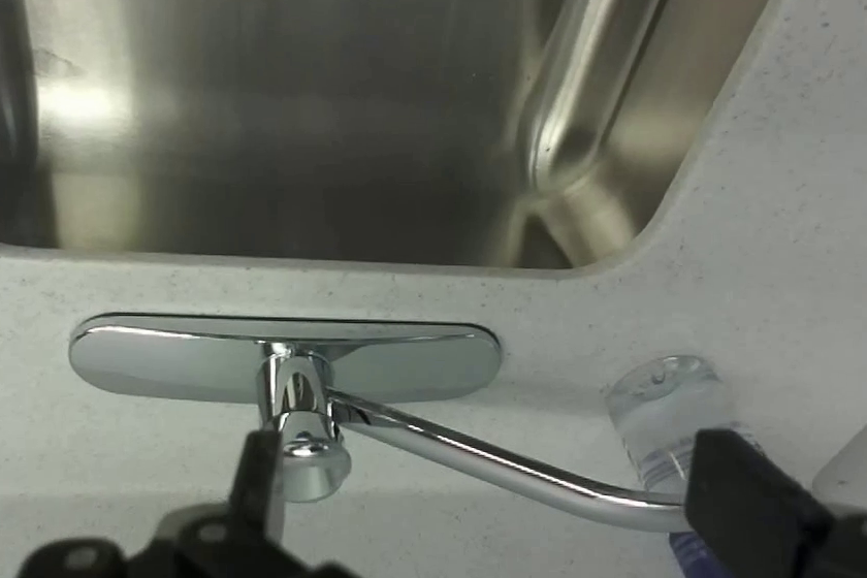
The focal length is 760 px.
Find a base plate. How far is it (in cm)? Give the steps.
Position in the image: (142, 355)
Edge pixels: (69, 355), (497, 367)
Size in pixels = √((497 − 69)² + (367 − 355)²) = 428 px
Real size ≈ 25.9 cm
Distance = focal length × real size ÷ size in pixels = 760 × 25.9 ÷ 428 = 46.0 cm
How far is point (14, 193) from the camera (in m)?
0.44
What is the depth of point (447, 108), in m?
0.52
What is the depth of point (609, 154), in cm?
50.1
